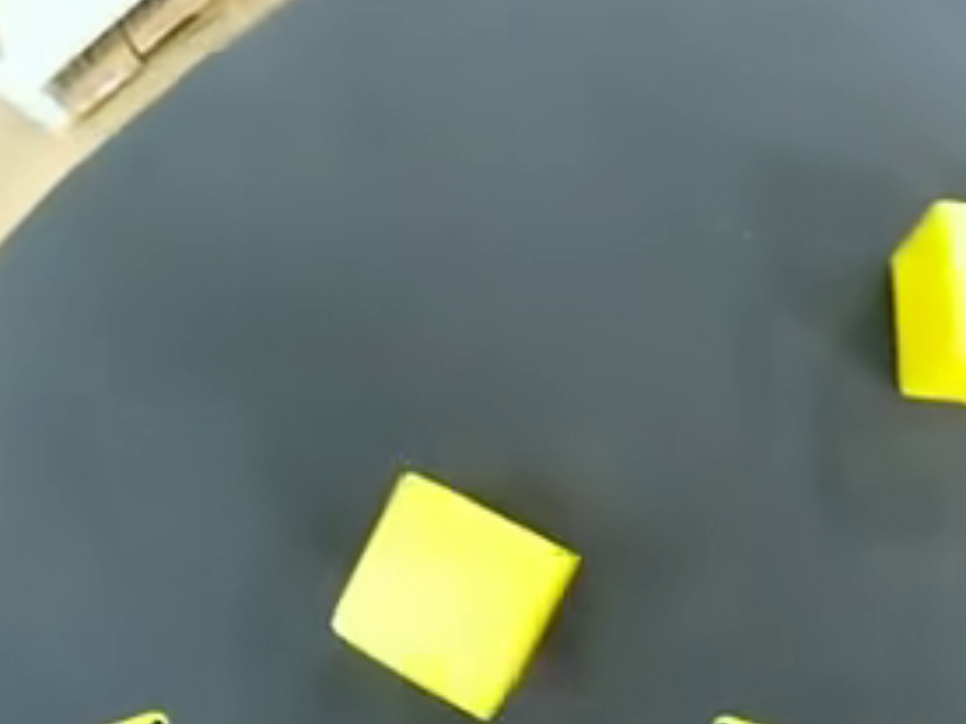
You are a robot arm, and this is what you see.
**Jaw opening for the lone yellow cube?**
3.2 cm.

